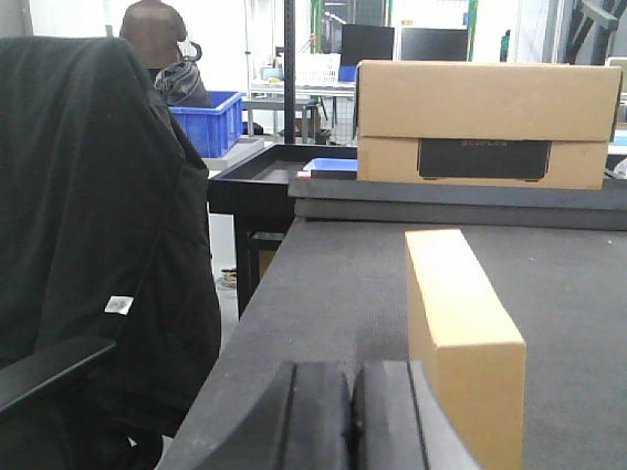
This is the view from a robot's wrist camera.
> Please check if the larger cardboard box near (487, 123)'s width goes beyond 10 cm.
Yep
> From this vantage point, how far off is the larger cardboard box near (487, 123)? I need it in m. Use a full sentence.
Seen from the camera, the larger cardboard box near (487, 123) lies at a depth of 1.004 m.
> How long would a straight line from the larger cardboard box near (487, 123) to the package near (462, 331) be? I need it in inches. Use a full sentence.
The straight-line distance between the larger cardboard box near (487, 123) and the package near (462, 331) is 29.3 in.
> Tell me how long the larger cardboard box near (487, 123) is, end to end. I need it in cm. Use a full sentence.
Taking its longest dimension, the larger cardboard box near (487, 123) measures about 46.9 cm.
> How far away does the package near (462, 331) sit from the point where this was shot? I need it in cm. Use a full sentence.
The package near (462, 331) lies at roughly 33.8 cm from the camera.
